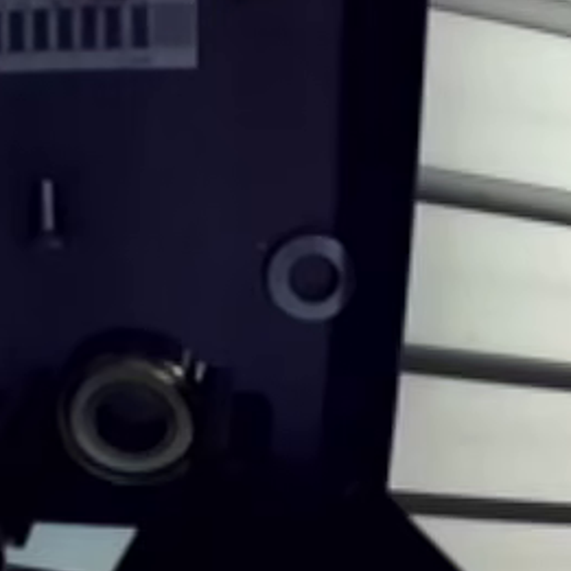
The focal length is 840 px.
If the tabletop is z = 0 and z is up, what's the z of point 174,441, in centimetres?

5.8 centimetres

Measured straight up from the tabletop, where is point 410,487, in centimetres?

0.0 centimetres

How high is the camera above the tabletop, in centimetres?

20.7 centimetres

